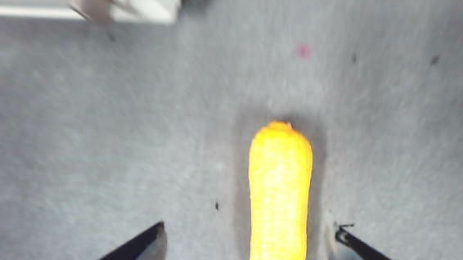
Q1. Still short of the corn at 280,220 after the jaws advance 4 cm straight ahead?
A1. Yes

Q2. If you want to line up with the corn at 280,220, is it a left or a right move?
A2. Right

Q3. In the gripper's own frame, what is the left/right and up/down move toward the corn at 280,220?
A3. 2.1 cm right; 5.1 cm down

